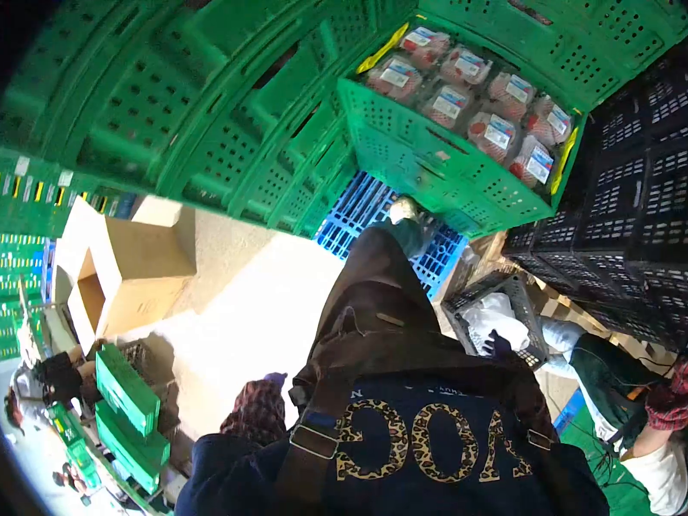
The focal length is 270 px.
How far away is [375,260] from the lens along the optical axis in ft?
1.934

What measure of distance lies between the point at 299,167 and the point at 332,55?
0.331 meters

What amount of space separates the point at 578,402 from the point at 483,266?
1418 millimetres

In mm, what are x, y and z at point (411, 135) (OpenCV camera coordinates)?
(168, -320, 614)

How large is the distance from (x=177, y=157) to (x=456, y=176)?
66.1cm

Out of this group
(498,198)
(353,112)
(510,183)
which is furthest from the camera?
(353,112)

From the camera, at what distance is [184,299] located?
1.484 meters

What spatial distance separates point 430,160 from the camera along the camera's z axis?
2.217 feet

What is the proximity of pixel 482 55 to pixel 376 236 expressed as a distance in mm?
635

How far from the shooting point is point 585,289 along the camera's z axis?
0.795 metres

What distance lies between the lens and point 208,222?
1475 mm

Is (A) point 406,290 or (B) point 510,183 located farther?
(A) point 406,290

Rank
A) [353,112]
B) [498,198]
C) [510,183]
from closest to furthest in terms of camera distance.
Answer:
[510,183] < [498,198] < [353,112]

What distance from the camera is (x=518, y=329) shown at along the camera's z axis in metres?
1.086

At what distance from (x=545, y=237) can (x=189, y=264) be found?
1.893 m

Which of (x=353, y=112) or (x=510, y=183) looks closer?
(x=510, y=183)

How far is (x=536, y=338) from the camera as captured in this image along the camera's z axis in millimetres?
996

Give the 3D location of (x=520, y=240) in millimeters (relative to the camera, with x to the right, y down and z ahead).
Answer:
(777, -80, 979)

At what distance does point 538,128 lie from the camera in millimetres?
492

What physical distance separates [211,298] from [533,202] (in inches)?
63.57

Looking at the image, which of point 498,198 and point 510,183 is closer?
point 510,183

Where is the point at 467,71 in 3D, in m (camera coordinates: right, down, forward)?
(0.309, -0.498, 0.509)

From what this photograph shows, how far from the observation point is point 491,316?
3.711 ft
